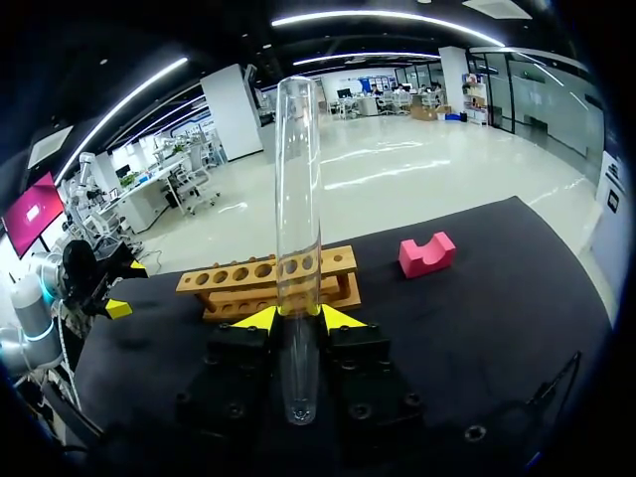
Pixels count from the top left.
Q: What's the camera's distance to the surface at (x=179, y=201) (meters)?
A: It's 2.99 m away.
Q: which is deeper the surface at (x=262, y=229) or the rack @ (x=264, y=283)
A: The surface at (x=262, y=229), it's more distant.
Q: Which is farther away in this picture, the surface at (x=366, y=110) or the surface at (x=251, y=180)?
A: The surface at (x=366, y=110) is farther.
Q: What depth does the camera see the surface at (x=436, y=277) at (meters)?
A: That's 0.26 m.
